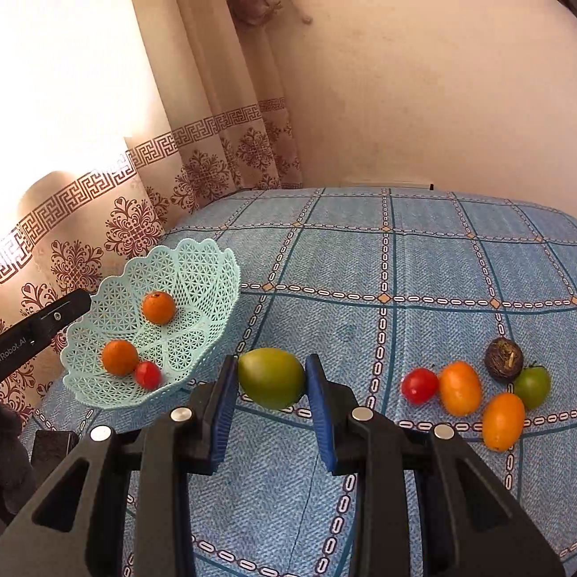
If a tool sweeps the green fruit at column 270, row 373 rightward in the camera image, does the green fruit at column 270, row 373 get closer to the red tomato at column 418, row 387? -> Yes.
Starting your eye at the green fruit at column 270, row 373 in the image and moving it to the dark round fruit at column 497, row 357, does your gaze move left or right? -> Right.
If the photo were flipped vertically, which side would the pale lattice basket at column 201, row 275 be on, right or left? -> Left.
Does the dark round fruit at column 497, row 357 fall inside the left half of the frame? -> No.
